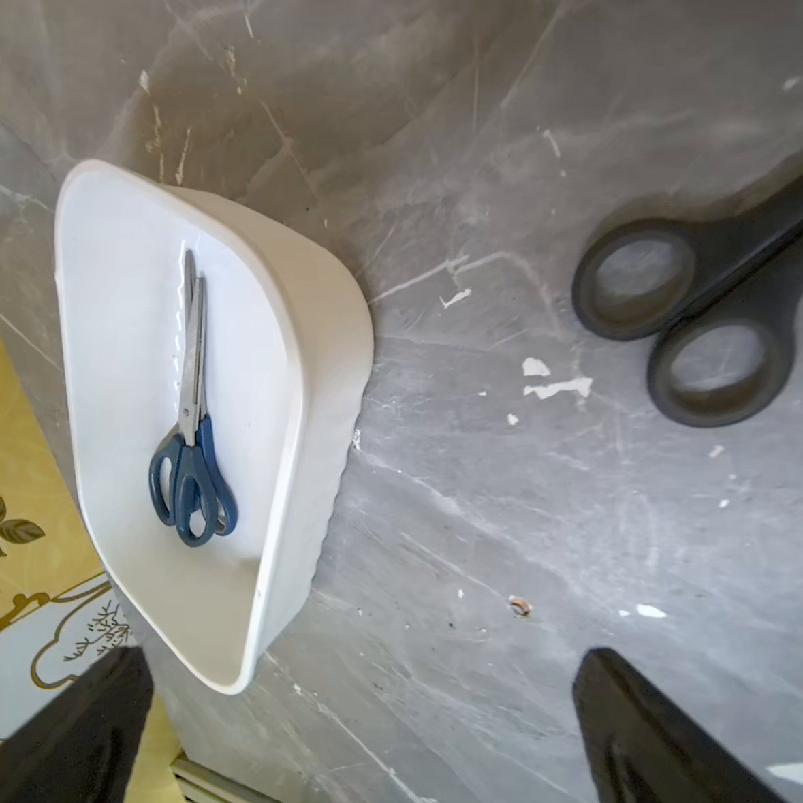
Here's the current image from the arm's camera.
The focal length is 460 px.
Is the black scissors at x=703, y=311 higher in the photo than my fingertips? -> yes
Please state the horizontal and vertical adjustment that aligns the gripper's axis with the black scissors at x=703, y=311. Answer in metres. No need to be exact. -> right by 0.10 m; up by 0.05 m
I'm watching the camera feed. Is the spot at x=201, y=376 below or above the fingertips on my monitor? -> above
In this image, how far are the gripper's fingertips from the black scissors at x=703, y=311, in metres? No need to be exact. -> 0.13 m
